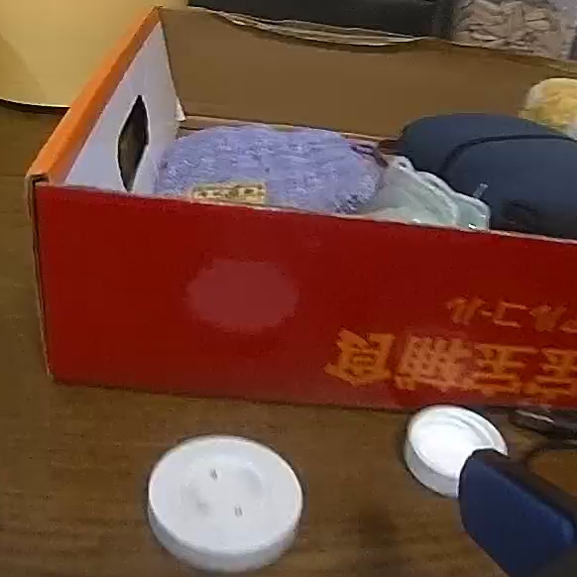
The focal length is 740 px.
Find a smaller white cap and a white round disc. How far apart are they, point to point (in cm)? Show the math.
Smaller white cap: at (449, 440), depth ≈ 20.9 cm
White round disc: at (226, 505), depth ≈ 18.5 cm
Offset in the image plane ≈ 6.7 cm
Depth offset = 20.9 − 18.5 = 2.4 cm
Distance = √(offset in the image plane² + depth offset²) = √(6.7² + 2.4²) = 7.1 cm
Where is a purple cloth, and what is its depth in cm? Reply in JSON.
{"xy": [271, 167], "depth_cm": 32.3}
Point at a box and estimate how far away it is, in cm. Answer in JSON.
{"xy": [330, 325], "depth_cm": 21.0}
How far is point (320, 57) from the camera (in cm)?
39.3
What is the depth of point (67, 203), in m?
0.193
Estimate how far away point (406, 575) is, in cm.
17.9
